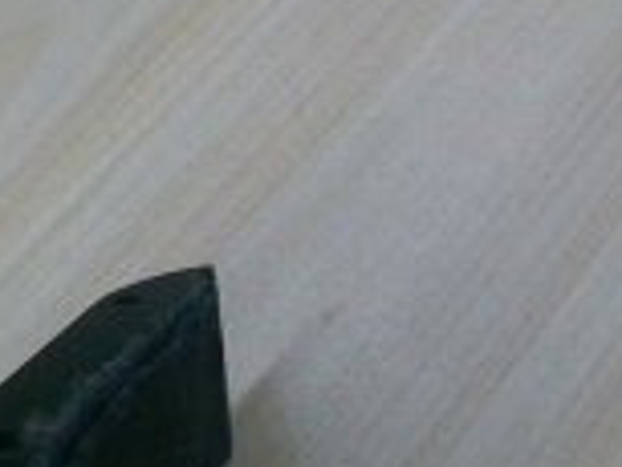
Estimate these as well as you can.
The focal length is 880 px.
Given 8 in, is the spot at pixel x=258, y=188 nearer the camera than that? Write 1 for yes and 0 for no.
1
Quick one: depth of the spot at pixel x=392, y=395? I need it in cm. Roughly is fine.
11 cm.
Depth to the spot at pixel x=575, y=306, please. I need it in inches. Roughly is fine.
4 in.
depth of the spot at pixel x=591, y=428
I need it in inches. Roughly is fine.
4 in.
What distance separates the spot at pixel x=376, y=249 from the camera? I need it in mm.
117 mm.
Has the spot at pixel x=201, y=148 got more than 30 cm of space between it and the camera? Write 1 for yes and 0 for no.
0
